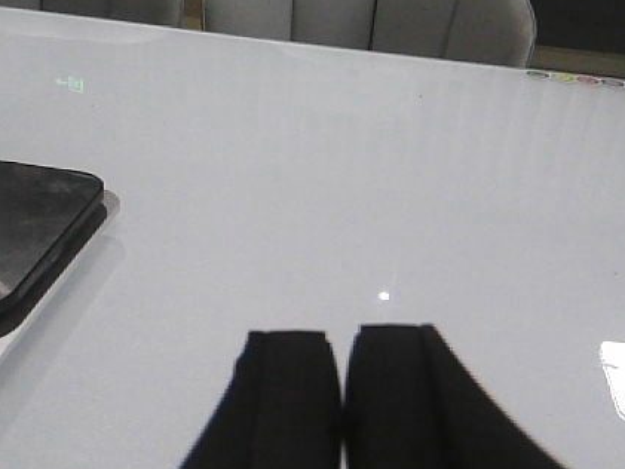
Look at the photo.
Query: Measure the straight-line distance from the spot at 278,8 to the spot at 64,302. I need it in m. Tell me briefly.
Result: The estimated distance from the spot at 64,302 to the spot at 278,8 is 0.786 m.
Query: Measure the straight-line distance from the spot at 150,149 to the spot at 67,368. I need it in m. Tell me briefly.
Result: The estimated distance from the spot at 67,368 to the spot at 150,149 is 0.259 m.
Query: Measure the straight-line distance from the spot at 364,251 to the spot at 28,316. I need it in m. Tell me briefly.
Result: The estimated distance from the spot at 28,316 to the spot at 364,251 is 0.214 m.
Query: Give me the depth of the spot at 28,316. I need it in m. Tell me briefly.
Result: Along the camera's viewing axis, the spot at 28,316 is 0.363 m out.
